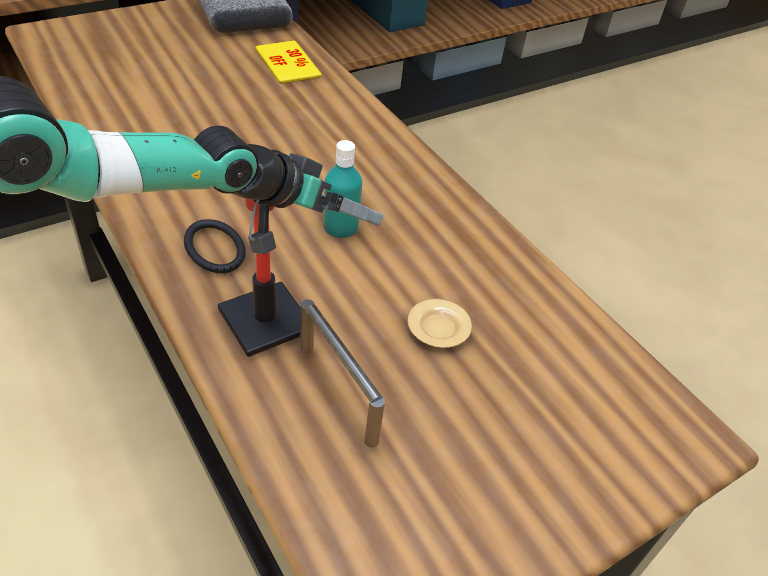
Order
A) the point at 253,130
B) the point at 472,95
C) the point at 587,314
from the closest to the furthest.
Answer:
the point at 587,314 < the point at 253,130 < the point at 472,95

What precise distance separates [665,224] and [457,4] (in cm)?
134.4

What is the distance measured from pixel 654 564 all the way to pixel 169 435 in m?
1.336

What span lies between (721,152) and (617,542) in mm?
2766

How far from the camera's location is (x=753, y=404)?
2.265 meters

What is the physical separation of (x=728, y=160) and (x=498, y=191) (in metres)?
1.137

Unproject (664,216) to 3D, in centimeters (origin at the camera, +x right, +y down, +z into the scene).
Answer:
(112.7, -28.7, 290.3)

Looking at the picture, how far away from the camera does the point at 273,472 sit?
1.010 meters

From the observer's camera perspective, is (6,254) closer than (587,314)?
No

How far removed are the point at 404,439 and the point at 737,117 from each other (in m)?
3.148

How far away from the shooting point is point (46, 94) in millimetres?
1615

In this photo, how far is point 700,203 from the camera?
9.799 ft

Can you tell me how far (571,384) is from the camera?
1.167m

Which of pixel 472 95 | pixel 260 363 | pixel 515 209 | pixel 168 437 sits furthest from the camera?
pixel 472 95

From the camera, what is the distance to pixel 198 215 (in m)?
1.375

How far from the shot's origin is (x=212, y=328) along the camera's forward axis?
1.183 m

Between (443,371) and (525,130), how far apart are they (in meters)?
2.324

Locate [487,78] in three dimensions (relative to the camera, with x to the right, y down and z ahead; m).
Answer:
(0.498, -1.009, 3.478)

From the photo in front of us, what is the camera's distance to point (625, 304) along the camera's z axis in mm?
2529

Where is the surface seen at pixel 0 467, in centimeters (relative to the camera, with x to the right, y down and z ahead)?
(-100.5, 47.0, 189.2)

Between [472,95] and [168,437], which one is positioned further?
[472,95]

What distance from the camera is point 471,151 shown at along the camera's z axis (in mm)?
3104

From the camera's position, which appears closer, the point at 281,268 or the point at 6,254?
the point at 281,268
